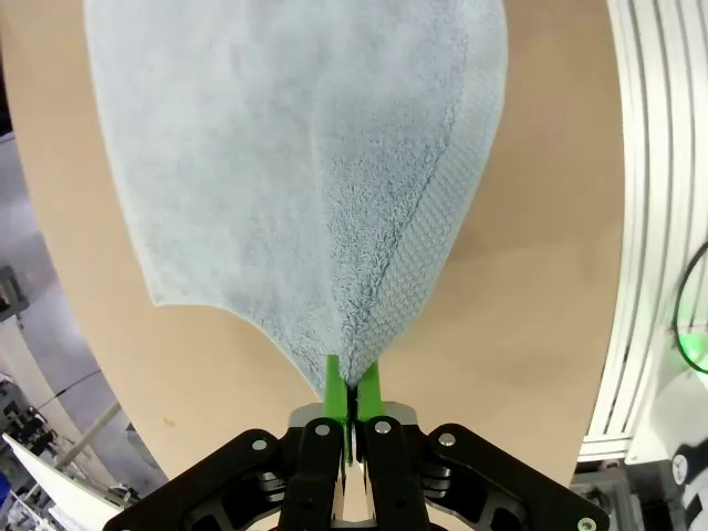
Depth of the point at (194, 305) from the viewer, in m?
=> 0.361 m
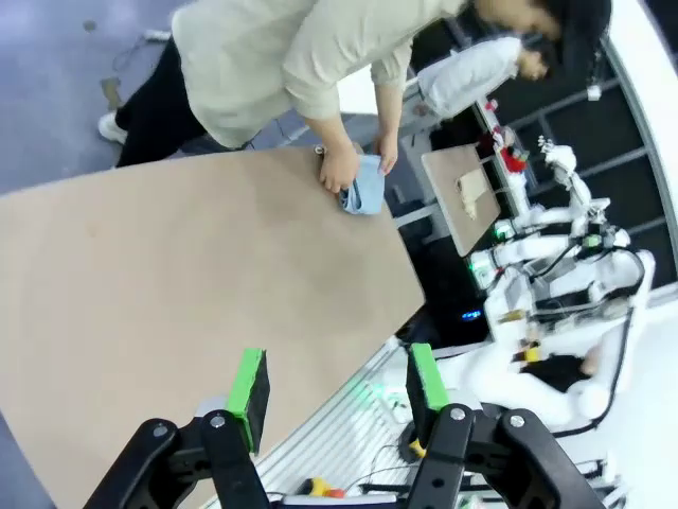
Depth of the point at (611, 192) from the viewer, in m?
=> 3.690 m
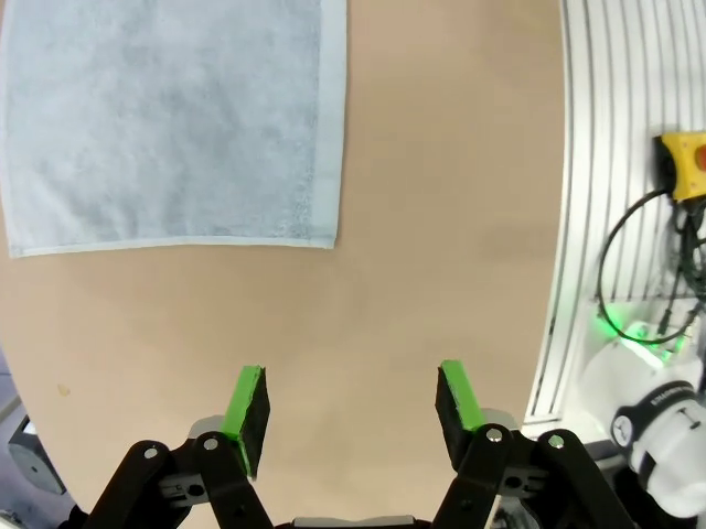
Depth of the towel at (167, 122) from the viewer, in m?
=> 0.268 m
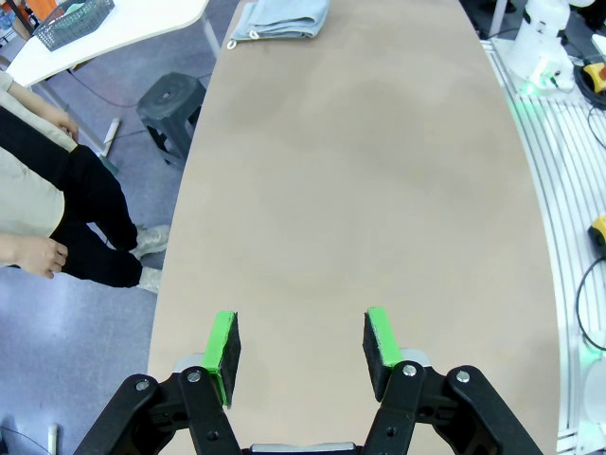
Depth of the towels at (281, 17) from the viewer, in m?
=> 0.677 m
